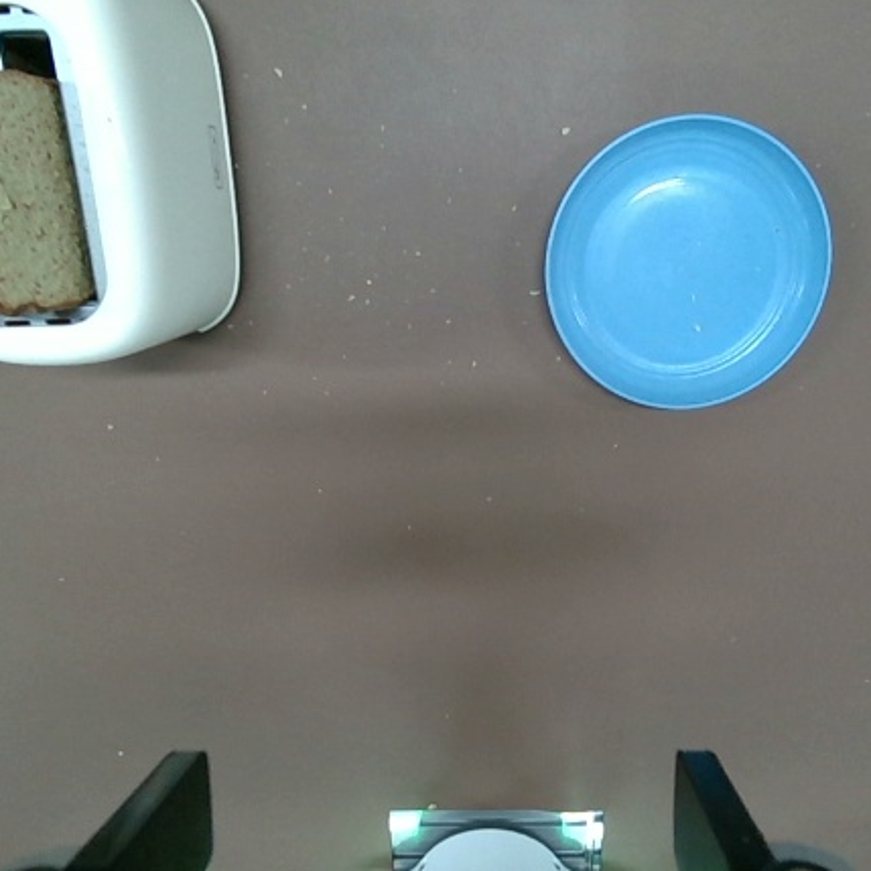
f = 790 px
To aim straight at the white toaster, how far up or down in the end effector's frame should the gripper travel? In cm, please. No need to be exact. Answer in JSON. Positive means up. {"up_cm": 21}
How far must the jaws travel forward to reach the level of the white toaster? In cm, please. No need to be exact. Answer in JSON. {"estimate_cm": 26}
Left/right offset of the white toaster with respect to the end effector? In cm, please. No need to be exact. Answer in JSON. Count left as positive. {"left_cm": 17}
